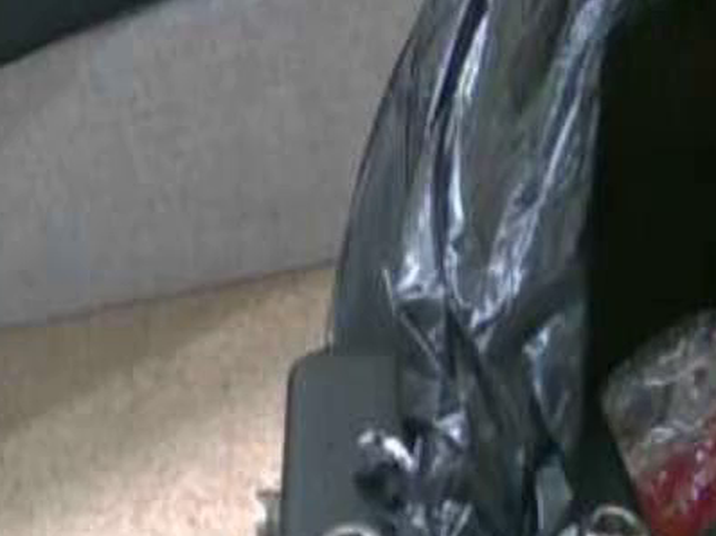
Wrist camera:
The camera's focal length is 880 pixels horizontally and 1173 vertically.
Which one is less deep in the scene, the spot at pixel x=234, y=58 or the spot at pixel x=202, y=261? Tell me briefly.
Closer: the spot at pixel x=234, y=58
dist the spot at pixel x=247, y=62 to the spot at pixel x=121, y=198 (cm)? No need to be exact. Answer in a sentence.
They're about 12 cm apart.
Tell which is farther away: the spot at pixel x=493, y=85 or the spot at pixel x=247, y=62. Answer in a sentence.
The spot at pixel x=247, y=62 is the farther one.
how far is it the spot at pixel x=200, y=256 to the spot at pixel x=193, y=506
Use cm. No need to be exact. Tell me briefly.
14 cm or so.
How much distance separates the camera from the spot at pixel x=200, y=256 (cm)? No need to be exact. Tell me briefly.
Around 60 cm.
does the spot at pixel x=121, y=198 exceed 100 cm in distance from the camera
no
